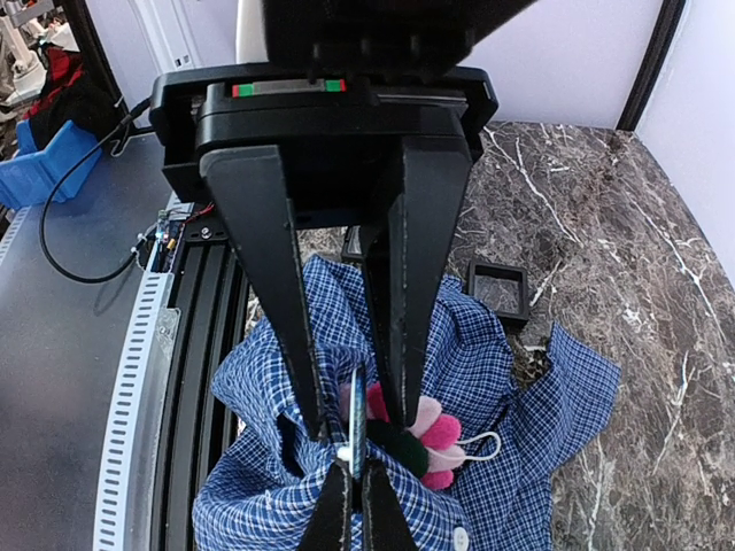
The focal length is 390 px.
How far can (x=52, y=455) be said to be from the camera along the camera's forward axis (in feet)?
1.051

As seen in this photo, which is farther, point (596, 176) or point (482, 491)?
point (596, 176)

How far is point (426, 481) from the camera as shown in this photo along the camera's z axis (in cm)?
16.0

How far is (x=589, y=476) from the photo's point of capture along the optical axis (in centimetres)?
30.6

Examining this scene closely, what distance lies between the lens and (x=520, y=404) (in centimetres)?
33.6

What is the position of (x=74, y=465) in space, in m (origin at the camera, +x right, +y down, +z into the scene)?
(-0.308, 0.205, 0.317)

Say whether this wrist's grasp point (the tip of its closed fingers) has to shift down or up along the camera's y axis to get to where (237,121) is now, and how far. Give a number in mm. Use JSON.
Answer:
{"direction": "up", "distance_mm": 90}

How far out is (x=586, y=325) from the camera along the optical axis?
40.0 centimetres

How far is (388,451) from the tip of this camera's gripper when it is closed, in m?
0.047

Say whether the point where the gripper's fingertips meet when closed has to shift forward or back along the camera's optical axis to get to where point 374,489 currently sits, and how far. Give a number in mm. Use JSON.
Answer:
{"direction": "back", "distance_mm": 18}

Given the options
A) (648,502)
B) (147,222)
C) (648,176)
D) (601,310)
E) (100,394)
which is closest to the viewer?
(648,502)

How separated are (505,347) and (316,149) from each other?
0.296 metres

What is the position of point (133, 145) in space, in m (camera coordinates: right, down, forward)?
(-0.419, -0.246, 0.629)

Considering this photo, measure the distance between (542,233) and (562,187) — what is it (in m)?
0.112

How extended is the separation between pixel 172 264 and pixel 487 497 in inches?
17.22

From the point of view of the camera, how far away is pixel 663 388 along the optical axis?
1.137ft

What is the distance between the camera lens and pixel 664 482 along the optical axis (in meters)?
0.287

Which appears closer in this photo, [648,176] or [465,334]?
[465,334]

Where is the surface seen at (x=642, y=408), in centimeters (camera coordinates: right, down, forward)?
(31.4, 14.5, 33.8)

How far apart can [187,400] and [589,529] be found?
1.381 ft

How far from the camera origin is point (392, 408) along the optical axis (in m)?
0.117

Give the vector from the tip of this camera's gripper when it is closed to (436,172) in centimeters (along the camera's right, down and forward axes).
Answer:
(2.0, -7.8, 0.2)

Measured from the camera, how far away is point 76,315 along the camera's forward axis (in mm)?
425

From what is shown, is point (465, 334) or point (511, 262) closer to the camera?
point (465, 334)

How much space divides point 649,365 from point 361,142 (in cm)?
45.3

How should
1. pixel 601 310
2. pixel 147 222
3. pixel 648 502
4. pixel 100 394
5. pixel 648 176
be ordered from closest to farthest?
pixel 648 502 → pixel 100 394 → pixel 601 310 → pixel 147 222 → pixel 648 176

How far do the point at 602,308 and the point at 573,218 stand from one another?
0.144m
